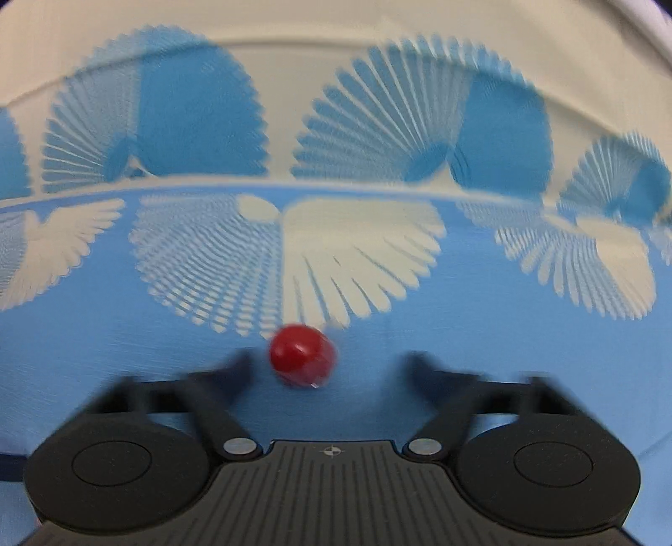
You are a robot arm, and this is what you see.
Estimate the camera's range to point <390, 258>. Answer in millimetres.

Roughly 225 mm

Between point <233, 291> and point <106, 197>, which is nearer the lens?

Point <233, 291>

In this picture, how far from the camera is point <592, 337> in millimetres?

Roughly 172 mm

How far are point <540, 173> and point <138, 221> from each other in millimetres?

Roughly 413 mm

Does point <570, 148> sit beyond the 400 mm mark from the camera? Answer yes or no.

No

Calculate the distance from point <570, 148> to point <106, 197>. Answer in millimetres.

Roughly 500 mm

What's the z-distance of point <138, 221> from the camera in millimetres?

Roughly 250 mm

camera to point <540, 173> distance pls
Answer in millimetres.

Roughly 272 mm

